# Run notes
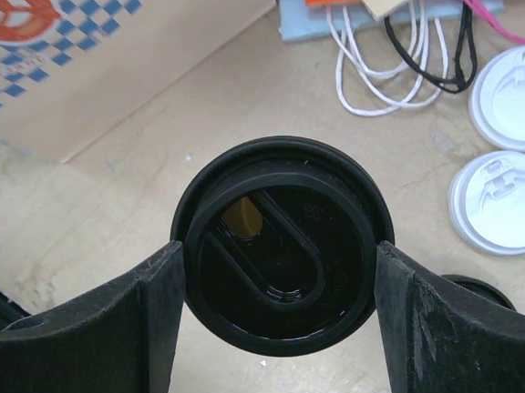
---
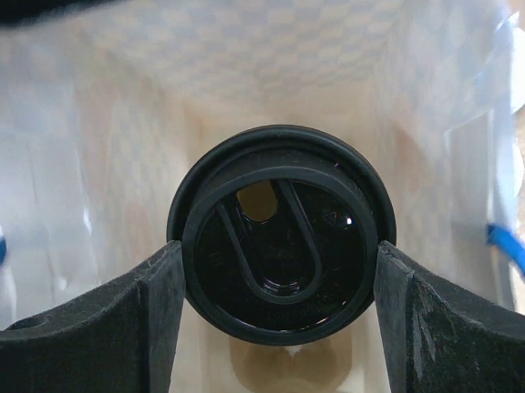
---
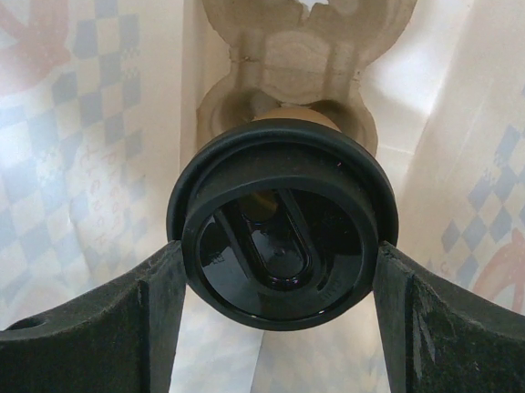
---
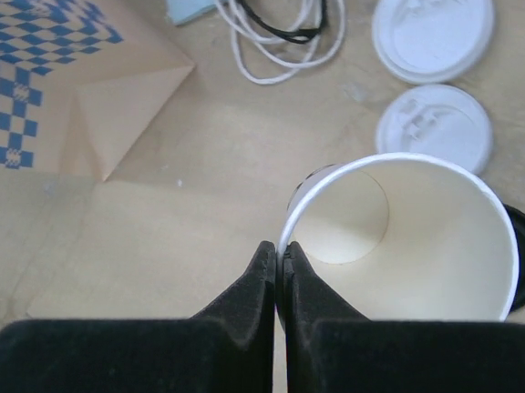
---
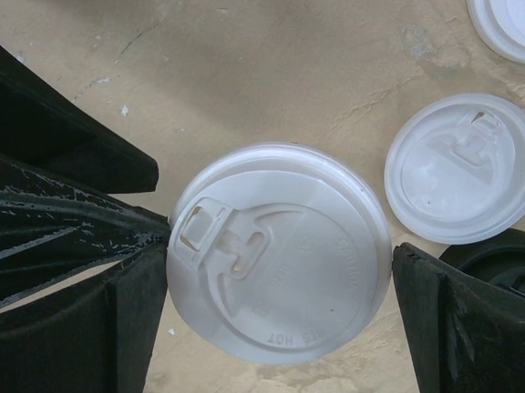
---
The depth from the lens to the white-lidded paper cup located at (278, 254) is 14 centimetres.
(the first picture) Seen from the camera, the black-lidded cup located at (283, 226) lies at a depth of 15 centimetres.
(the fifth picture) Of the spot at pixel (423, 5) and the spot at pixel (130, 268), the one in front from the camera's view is the spot at pixel (130, 268).
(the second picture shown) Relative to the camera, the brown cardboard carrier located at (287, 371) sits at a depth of 38 centimetres.
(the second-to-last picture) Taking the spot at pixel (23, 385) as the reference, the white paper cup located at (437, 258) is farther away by 14 centimetres.
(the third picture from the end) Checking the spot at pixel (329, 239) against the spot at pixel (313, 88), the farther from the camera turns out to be the spot at pixel (313, 88).
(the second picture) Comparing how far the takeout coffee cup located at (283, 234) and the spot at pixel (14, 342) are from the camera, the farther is the takeout coffee cup located at (283, 234).
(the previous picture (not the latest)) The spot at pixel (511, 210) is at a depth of 28 centimetres.
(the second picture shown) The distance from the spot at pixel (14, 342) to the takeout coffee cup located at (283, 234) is 10 centimetres.
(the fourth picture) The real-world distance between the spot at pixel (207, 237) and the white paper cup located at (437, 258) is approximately 25 centimetres.
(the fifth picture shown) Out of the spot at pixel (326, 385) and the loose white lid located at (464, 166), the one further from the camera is the spot at pixel (326, 385).
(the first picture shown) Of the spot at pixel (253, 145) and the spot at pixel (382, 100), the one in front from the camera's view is the spot at pixel (253, 145).
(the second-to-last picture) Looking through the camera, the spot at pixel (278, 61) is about 34 centimetres away.
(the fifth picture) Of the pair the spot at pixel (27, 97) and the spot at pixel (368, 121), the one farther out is the spot at pixel (368, 121).
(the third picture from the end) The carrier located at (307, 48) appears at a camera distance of 22 centimetres.
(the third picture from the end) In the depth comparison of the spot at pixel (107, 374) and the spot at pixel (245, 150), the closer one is the spot at pixel (107, 374).
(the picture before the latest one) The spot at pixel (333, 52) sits 34 centimetres from the camera.
